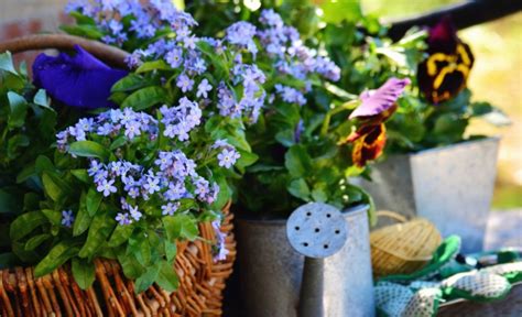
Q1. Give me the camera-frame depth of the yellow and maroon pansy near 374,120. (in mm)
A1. 1118 mm

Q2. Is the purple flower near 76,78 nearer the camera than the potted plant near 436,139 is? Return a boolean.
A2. true

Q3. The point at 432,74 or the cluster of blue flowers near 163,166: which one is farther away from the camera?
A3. the point at 432,74

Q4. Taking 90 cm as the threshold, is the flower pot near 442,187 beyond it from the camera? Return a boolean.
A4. true

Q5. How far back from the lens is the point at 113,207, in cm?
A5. 96.5 cm

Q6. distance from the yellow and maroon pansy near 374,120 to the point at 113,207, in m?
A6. 0.257 m

